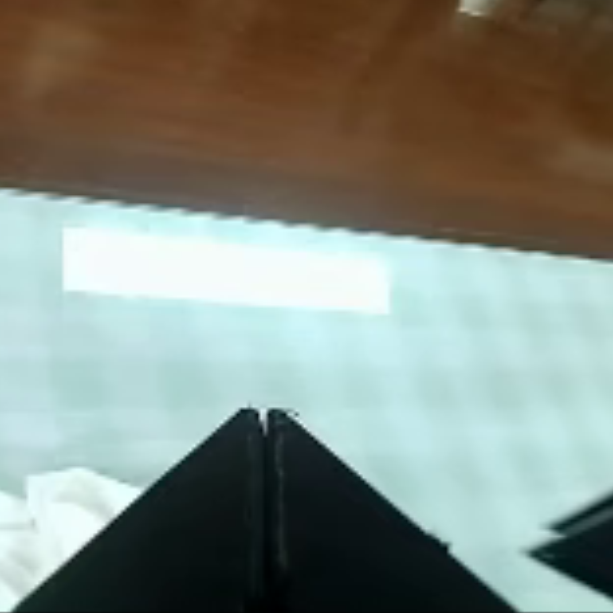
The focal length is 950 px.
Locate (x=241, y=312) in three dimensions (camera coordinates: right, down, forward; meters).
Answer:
(-0.050, 0.005, 0.727)

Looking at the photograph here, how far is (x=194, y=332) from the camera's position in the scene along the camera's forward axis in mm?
693

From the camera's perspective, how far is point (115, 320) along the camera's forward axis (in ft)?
2.176

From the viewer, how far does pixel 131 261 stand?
70.1 centimetres

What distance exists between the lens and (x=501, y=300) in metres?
0.900

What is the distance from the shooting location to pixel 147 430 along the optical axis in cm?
62.8

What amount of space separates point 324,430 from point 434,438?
104mm

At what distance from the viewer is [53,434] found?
1.943ft

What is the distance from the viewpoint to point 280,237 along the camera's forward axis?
0.796 m

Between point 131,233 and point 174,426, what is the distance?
0.162 m

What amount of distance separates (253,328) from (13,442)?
0.215 m

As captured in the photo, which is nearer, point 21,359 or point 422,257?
point 21,359

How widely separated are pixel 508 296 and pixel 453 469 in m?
0.223

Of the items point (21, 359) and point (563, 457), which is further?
point (563, 457)

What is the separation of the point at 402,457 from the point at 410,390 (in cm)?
6.5

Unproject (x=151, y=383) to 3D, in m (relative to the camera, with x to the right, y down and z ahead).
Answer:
(-0.107, 0.053, 0.651)

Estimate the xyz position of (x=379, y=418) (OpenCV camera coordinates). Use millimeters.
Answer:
(57, 87, 740)

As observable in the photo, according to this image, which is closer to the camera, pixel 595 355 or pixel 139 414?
pixel 139 414

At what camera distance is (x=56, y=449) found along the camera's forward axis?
58.8cm

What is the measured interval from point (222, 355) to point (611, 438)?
0.393m

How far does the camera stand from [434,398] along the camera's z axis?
0.782 meters
